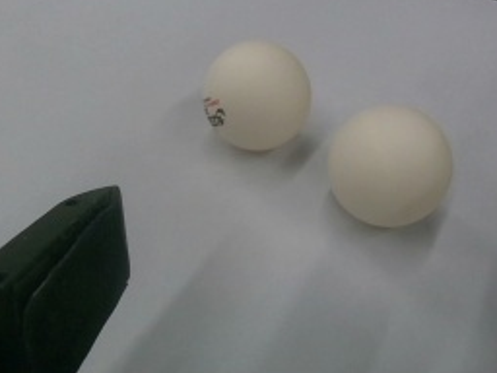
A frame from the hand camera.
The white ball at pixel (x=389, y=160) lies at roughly 123 millimeters from the camera.
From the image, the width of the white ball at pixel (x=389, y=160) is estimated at 37 millimeters.
